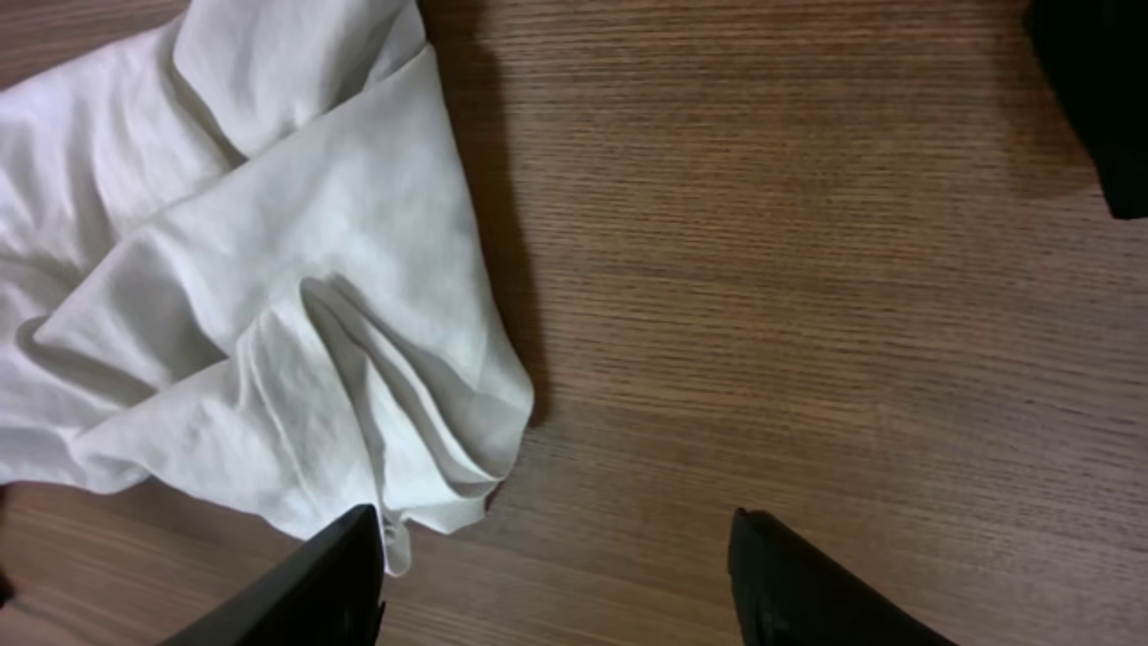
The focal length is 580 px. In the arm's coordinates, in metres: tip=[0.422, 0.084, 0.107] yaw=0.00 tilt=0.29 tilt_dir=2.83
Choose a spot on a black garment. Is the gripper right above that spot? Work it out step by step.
Black garment: at (1089, 33)
Where the gripper would land: (662, 313)
Gap right in the picture ≈ 0.094 m
Gap up in the picture ≈ 0.083 m
Picture right, in the arm's axes = (cos(yaw), sin(yaw)) = (cos(0.00), sin(0.00)) = (1.000, 0.000)
Picture up, in the arm's axes = (-sin(yaw), cos(yaw)) = (0.000, 1.000)
Move = gap right · picture right + gap up · picture up = 0.094 · (1.000, 0.000) + 0.083 · (0.000, 1.000) = (0.094, 0.083) m
New position = tip + move = (0.422, 0.084) + (0.094, 0.083) = (0.516, 0.167) m
Length of the move = √(0.094² + 0.083²) = 0.125 m
Lined up (within 0.02 m)? 0.125 ≥ 0.02, so no
